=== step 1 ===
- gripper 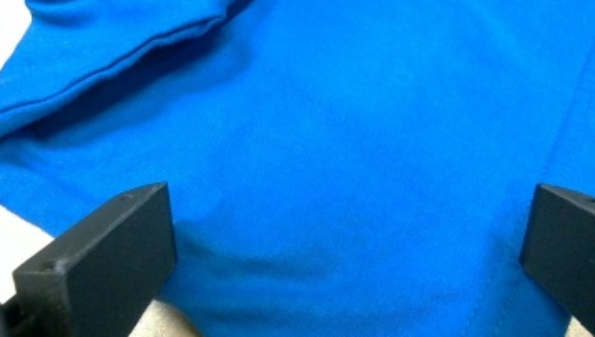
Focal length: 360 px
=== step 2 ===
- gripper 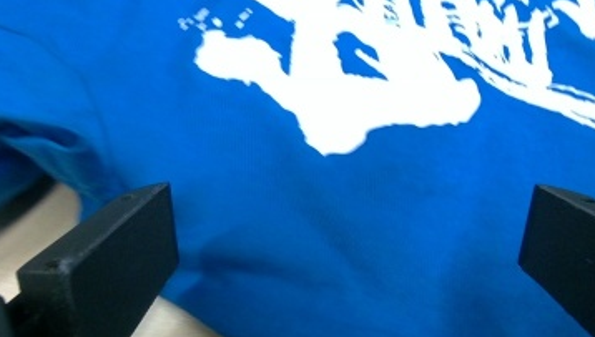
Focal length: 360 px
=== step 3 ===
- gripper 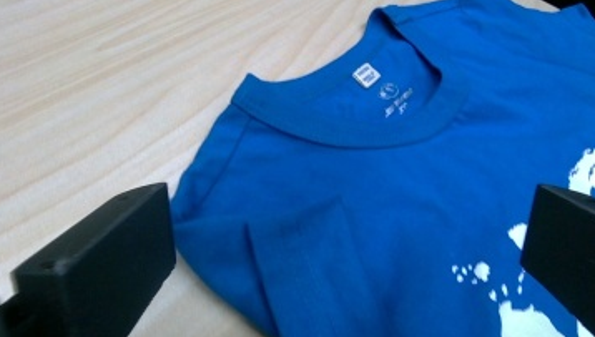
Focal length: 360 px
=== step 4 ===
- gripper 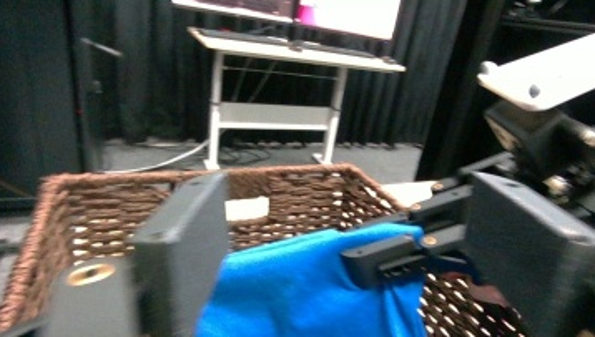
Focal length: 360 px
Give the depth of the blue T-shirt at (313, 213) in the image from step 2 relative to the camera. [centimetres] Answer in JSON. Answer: {"answer_cm": 10.1}
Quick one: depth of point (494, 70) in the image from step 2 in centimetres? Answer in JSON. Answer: {"answer_cm": 14.1}
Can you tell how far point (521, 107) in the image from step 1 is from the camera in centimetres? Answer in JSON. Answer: {"answer_cm": 10.3}
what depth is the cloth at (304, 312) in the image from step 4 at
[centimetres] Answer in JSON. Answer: {"answer_cm": 19.2}
